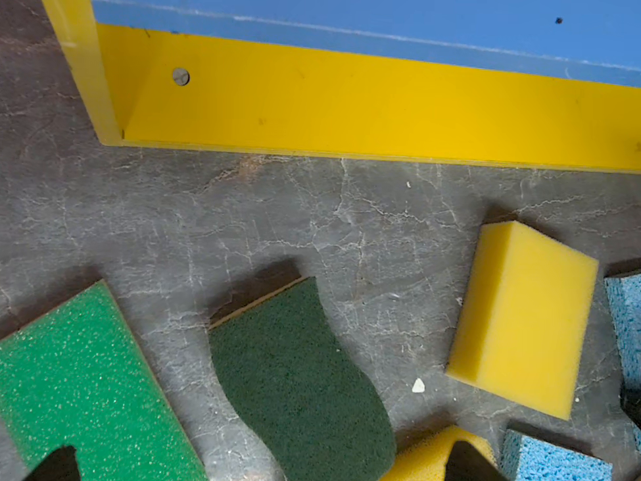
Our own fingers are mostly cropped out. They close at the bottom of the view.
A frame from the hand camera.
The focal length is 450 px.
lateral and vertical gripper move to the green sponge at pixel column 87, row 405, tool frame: Left 85 millimeters, then down 87 millimeters.
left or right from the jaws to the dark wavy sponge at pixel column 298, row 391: Right.
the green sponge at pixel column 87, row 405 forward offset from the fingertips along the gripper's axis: 92 millimeters.
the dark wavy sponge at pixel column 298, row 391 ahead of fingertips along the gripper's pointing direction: 110 millimeters.
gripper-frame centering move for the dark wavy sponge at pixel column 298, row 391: Right 20 millimeters, then down 97 millimeters.
